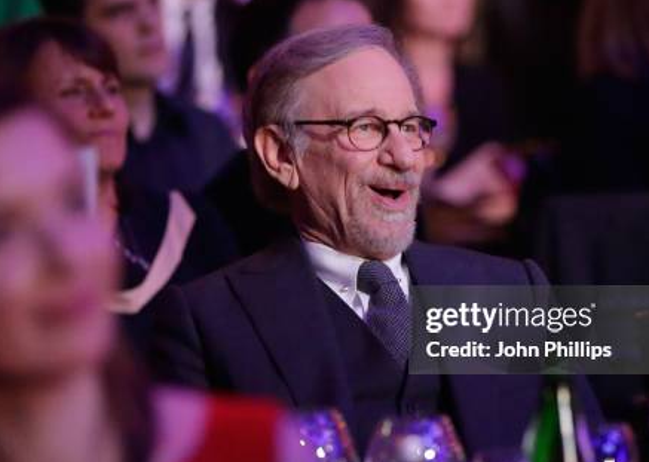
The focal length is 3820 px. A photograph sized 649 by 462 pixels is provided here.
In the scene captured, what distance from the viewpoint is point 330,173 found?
7.29m

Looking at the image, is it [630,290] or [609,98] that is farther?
[609,98]

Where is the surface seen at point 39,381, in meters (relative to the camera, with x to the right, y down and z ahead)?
(-0.27, 0.14, 3.57)

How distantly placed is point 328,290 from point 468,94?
6233mm

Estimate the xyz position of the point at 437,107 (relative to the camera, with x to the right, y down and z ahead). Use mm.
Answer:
(389, -425, 13163)

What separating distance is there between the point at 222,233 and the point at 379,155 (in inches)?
53.2

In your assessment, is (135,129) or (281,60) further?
(135,129)

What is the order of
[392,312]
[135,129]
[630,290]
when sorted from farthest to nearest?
1. [135,129]
2. [630,290]
3. [392,312]

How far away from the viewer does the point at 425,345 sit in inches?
279

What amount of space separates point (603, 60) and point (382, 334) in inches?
195

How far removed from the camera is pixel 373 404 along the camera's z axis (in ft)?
23.0

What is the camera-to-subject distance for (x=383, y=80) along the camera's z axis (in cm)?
722

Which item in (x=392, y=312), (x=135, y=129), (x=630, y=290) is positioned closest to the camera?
(x=392, y=312)

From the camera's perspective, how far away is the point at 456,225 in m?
12.4

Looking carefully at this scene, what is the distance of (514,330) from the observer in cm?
710

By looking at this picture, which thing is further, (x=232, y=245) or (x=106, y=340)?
(x=232, y=245)

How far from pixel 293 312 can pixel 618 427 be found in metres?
1.09

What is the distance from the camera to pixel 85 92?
8.19m

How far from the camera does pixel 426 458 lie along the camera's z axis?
5.67 metres

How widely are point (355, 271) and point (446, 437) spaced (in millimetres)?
1469

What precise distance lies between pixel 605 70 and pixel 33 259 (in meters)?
8.41

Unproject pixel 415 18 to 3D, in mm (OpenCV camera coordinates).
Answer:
(317, -743, 13365)

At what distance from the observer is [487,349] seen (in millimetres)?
7020
